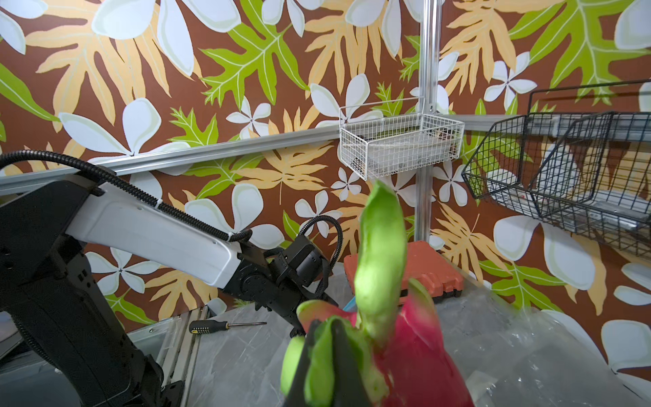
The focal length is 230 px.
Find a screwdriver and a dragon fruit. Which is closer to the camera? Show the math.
Screwdriver: pixel (200, 327), depth ≈ 57.1 cm
Dragon fruit: pixel (392, 375), depth ≈ 8.2 cm
Compare the depths: 8.2 < 57.1
Answer: dragon fruit
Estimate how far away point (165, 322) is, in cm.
62.5
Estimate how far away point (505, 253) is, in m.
0.558
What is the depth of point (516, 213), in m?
0.510
